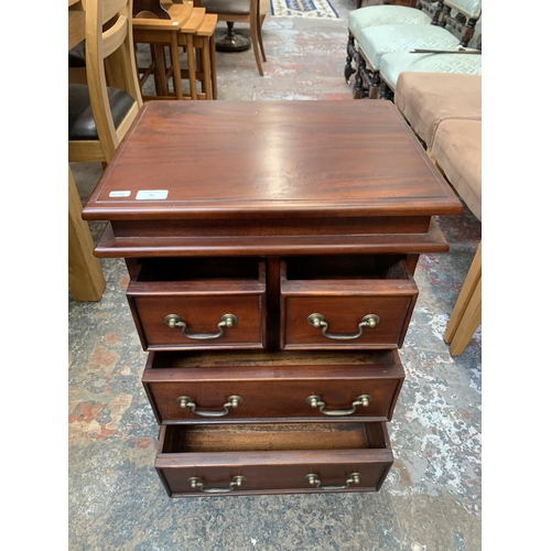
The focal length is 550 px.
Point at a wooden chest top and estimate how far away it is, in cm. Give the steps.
Location: (268, 163)
Opposite edges: (106, 170), (430, 163)
Apparent size = sqrt((430 - 106)^2 + (170 - 163)^2) = 324 px
True size ≈ 48.8 cm
Depth = focal length * true size / apparent size = 550 * 48.8 / 324 = 82.8 cm
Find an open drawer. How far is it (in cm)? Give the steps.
Location: (272, 386)
Opposite edges: (144, 388), (402, 381)
Apparent size = sqrt((402 - 144)^2 + (388 - 381)^2) = 258 px
True size ≈ 42.4 cm
Depth = focal length * true size / apparent size = 550 * 42.4 / 258 = 90.4 cm
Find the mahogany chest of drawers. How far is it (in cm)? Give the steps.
Location: (271, 285)
Opposite edges: (268, 104), (274, 490)
Apparent size = sqrt((274 - 268)^2 + (490 - 104)^2) = 386 px
True size ≈ 60.0 cm
Depth = focal length * true size / apparent size = 550 * 60.0 / 386 = 85.5 cm
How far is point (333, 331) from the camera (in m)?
0.83
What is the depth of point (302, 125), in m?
0.93
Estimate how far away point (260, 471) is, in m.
0.95
